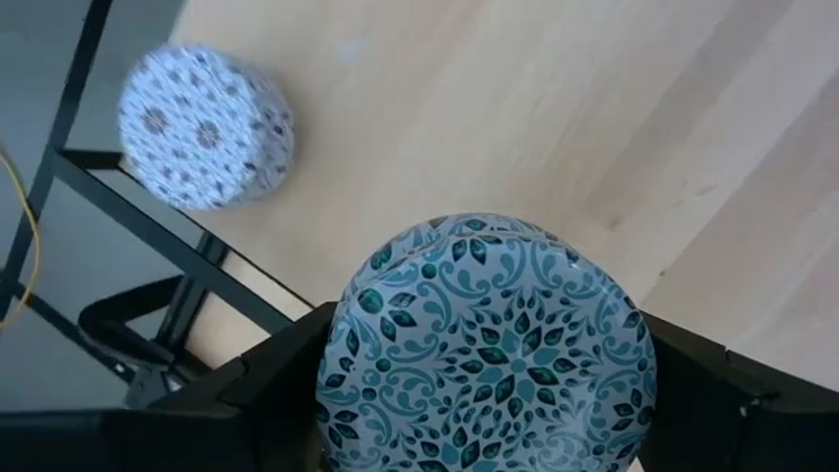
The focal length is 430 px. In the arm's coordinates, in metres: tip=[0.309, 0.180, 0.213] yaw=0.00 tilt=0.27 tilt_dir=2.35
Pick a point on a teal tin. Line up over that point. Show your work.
Teal tin: at (485, 346)
Spot straight below the gripper: (462, 314)
Offset right in the picture ~ 0.008 m
Offset up in the picture ~ 0.007 m (measured in the arm's xy plane; from this camera angle, the point appears below the landing spot)
Picture right, in the arm's axes = (cos(yaw), sin(yaw)) = (cos(0.00), sin(0.00)) = (1.000, 0.000)
Picture up, in the arm's axes = (-sin(yaw), cos(yaw)) = (0.000, 1.000)
Move = offset right * picture right + offset up * picture up = 0.008 * (1.000, 0.000) + 0.007 * (0.000, 1.000) = (0.008, 0.007) m
Goal = tip + move = (0.309, 0.180) + (0.008, 0.007) = (0.317, 0.187) m
Distance to move = sqrt(0.008**2 + 0.007**2) = 0.011 m
Lined up before the move (within 0.02 m)? 0.011 < 0.02, so yes
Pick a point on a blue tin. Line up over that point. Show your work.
Blue tin: at (203, 126)
Spot straight below the gripper: (462, 314)
Offset right in the picture ~ -0.097 m
Offset up in the picture ~ 0.054 m
Picture right, in the arm's axes = (cos(yaw), sin(yaw)) = (cos(0.00), sin(0.00)) = (1.000, 0.000)
Picture up, in the arm's axes = (-sin(yaw), cos(yaw)) = (0.000, 1.000)
Move = offset right * picture right + offset up * picture up = -0.097 * (1.000, 0.000) + 0.054 * (0.000, 1.000) = (-0.097, 0.054) m
Goal = tip + move = (0.309, 0.180) + (-0.097, 0.054) = (0.212, 0.234) m
Distance to move = sqrt((-0.097)**2 + 0.054**2) = 0.111 m
Lined up before the move (within 0.02 m)? 0.111 >= 0.02, so no
